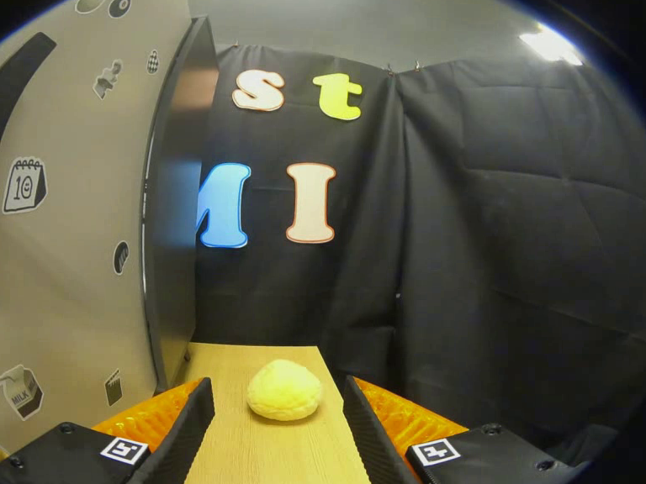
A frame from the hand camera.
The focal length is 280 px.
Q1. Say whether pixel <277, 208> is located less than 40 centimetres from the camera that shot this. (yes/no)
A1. No.

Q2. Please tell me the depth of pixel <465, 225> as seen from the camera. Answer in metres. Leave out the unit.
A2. 0.71

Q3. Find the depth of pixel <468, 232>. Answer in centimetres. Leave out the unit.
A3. 70

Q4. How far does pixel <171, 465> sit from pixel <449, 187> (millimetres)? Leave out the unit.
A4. 889

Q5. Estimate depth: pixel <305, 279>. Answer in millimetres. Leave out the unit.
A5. 864

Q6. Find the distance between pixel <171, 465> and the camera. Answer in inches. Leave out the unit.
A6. 2

